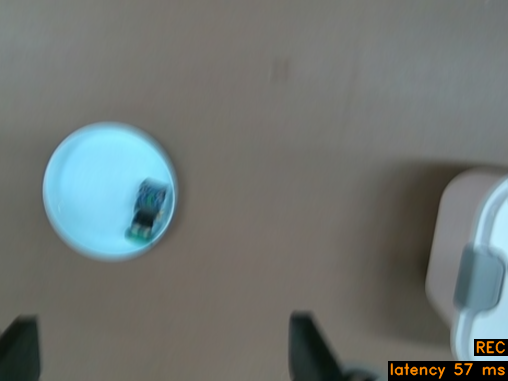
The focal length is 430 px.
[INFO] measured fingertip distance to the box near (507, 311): 43.3 cm.
